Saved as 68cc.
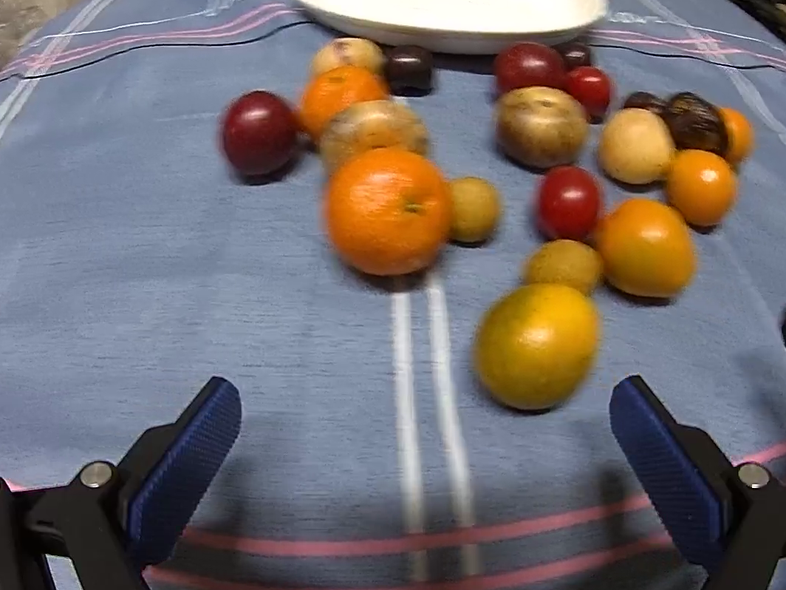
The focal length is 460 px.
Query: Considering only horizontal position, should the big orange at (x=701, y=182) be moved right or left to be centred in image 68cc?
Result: left
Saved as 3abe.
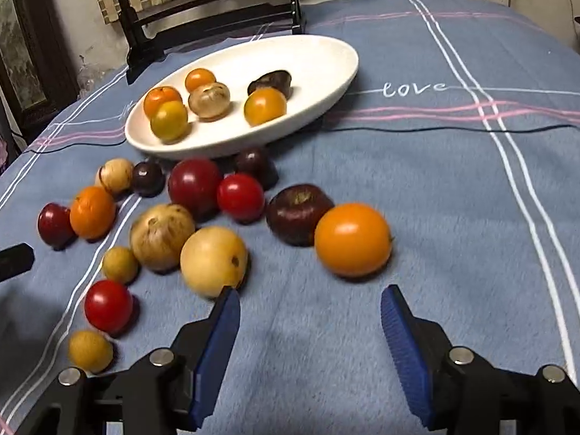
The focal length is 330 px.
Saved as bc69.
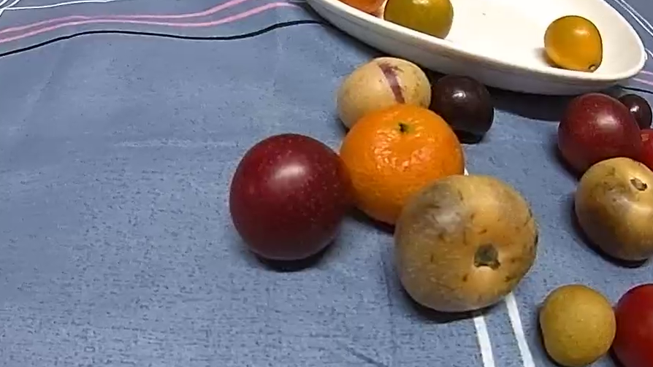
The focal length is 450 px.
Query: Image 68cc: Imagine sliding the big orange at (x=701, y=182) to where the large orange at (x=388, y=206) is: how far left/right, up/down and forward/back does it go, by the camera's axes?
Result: left 5.5 in, down 0.7 in, back 1.4 in
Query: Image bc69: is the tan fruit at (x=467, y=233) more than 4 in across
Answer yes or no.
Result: no
